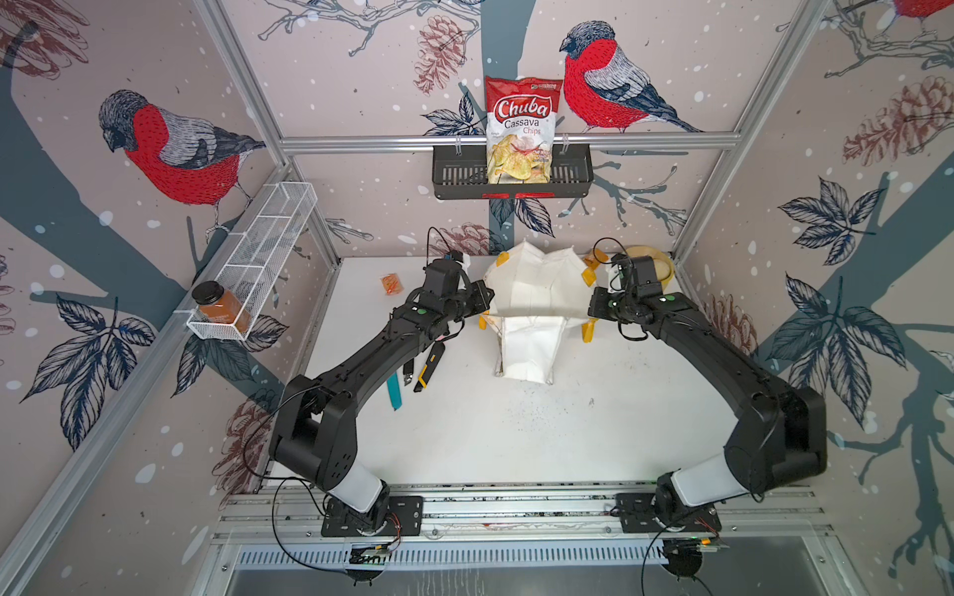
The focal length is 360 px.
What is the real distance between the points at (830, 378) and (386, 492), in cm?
90.7
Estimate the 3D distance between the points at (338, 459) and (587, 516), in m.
0.57
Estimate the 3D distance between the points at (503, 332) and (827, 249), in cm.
67.5
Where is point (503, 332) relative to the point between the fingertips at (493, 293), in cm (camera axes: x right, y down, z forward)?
2.0, 8.2, -7.3
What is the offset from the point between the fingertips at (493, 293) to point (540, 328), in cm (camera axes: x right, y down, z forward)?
10.2, 7.4, -6.0
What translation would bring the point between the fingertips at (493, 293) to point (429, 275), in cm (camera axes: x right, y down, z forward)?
-12.0, -3.7, -20.0
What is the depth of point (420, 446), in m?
0.84
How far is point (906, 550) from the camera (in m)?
0.60
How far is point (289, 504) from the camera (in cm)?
78.7
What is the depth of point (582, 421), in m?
0.88
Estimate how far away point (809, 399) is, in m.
0.44
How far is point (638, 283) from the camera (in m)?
0.66
